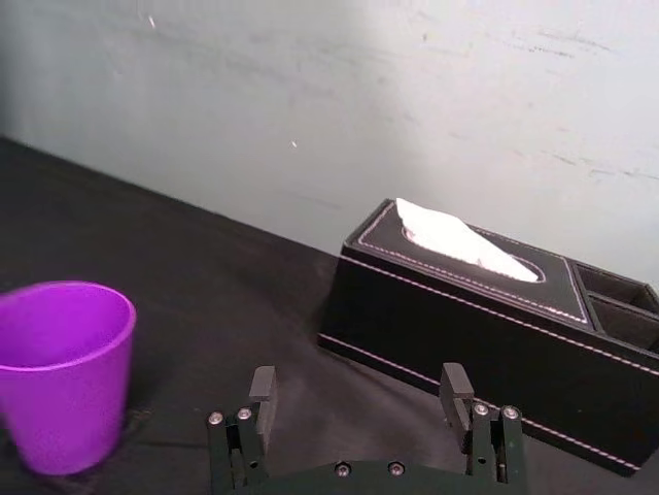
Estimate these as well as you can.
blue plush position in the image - No blue plush visible
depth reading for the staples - No staples in view
